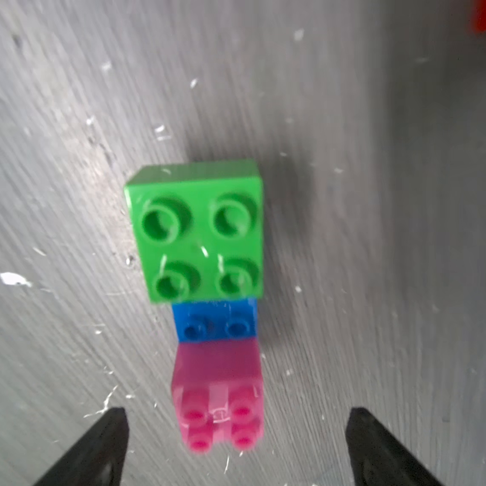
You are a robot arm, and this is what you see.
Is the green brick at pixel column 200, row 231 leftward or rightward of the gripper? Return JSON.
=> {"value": "left"}
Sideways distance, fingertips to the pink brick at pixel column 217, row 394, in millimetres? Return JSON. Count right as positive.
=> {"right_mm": -10}
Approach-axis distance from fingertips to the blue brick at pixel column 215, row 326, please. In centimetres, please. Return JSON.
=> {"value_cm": 2.0}
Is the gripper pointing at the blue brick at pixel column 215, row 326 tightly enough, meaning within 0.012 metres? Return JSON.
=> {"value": false}
